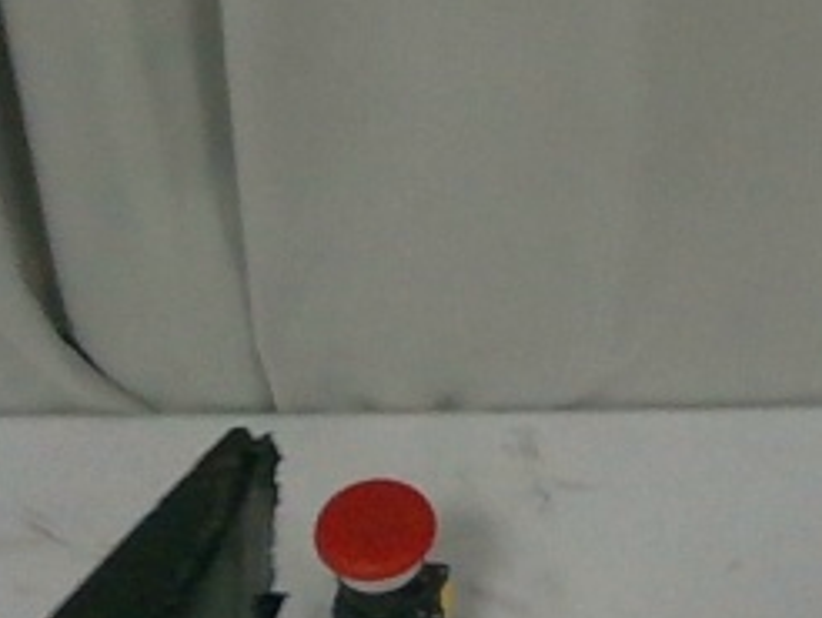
Tell me if the red button at (379, 522) would slide into a 0.017 m opening without touching the sides. (Y/N) N
How far from the camera would you say the red button at (379, 522) is? roughly 0.406 m
